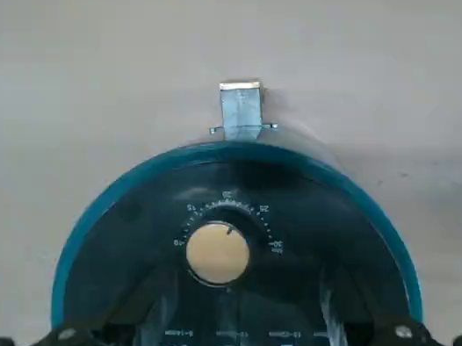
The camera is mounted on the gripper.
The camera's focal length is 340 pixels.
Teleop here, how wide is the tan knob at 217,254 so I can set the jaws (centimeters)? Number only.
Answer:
2.9
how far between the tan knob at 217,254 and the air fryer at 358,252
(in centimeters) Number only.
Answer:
7.5
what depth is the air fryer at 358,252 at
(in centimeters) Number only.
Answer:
18.0
